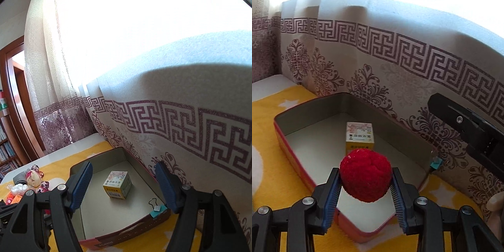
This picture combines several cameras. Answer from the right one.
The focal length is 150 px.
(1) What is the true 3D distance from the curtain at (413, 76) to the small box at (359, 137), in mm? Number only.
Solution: 125
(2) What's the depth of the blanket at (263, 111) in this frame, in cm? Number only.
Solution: 33.0
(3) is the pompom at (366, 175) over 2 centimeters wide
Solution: yes
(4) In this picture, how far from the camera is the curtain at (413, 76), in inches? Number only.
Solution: 8.0
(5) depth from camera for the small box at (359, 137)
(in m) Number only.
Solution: 0.245
